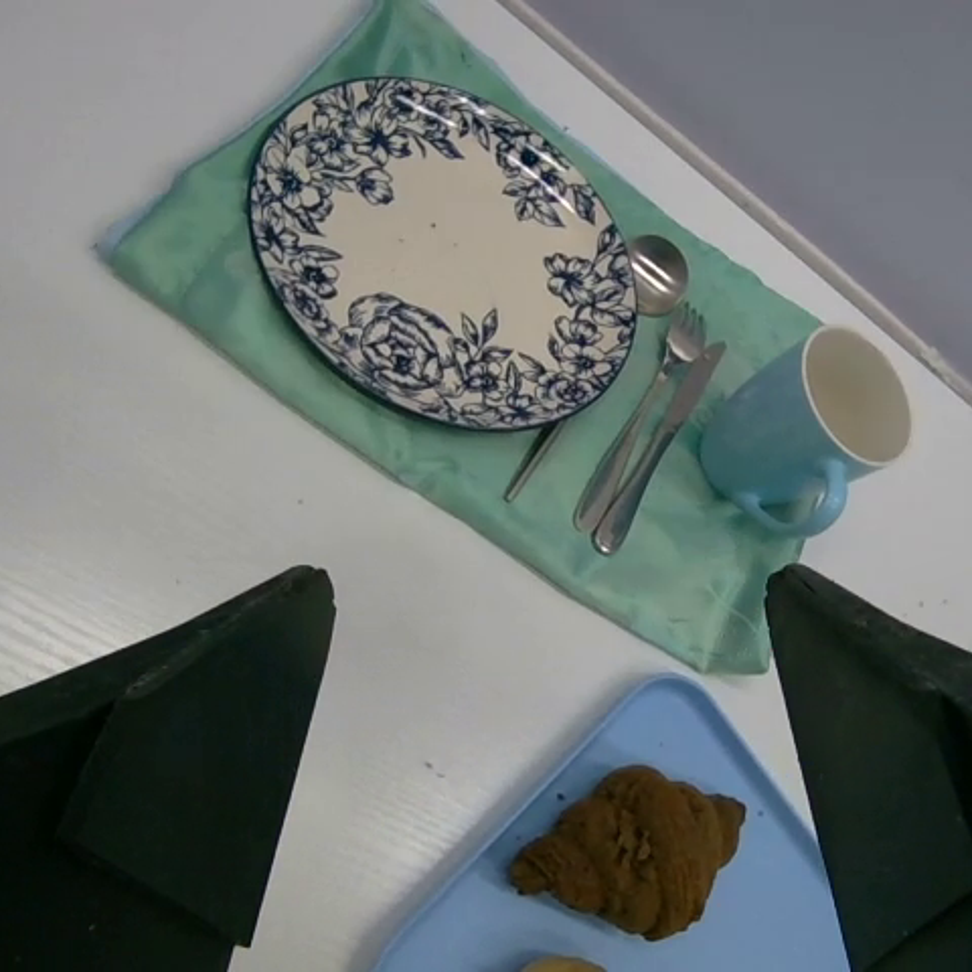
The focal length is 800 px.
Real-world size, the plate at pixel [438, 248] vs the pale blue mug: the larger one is the plate.
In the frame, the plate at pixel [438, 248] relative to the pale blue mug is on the left.
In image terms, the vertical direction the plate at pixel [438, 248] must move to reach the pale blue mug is down.
